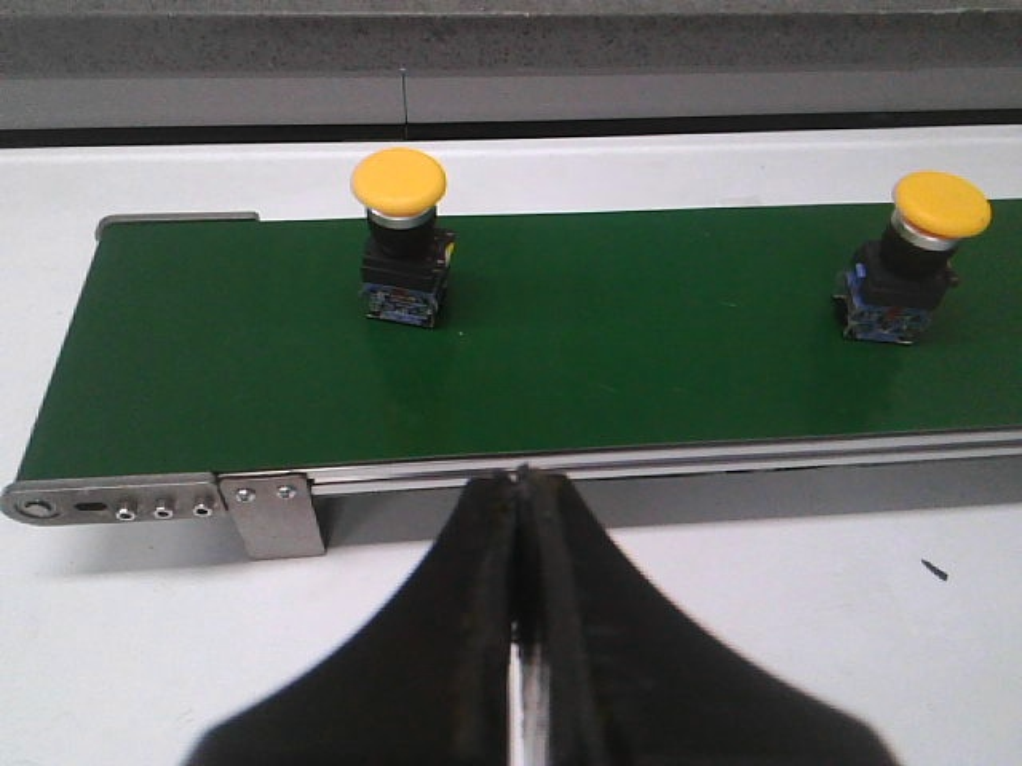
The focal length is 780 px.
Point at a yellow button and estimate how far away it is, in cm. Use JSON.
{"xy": [400, 182], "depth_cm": 31.9}
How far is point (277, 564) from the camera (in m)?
0.364
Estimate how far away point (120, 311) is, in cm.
36.4
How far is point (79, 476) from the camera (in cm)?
30.7
